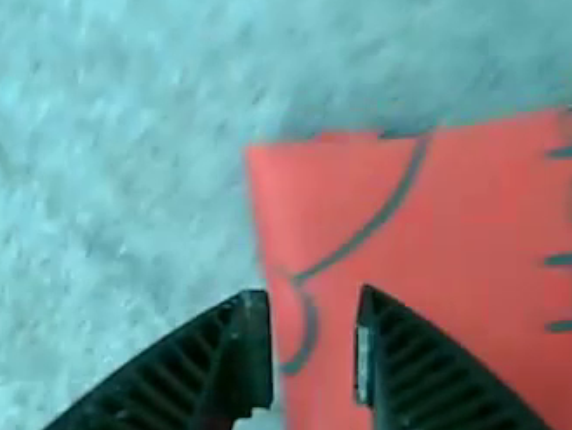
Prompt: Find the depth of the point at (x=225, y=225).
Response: Approximately 16.5 cm.

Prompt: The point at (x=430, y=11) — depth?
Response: Approximately 16.2 cm.

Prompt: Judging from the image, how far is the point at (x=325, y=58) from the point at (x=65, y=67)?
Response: Approximately 5.2 cm.

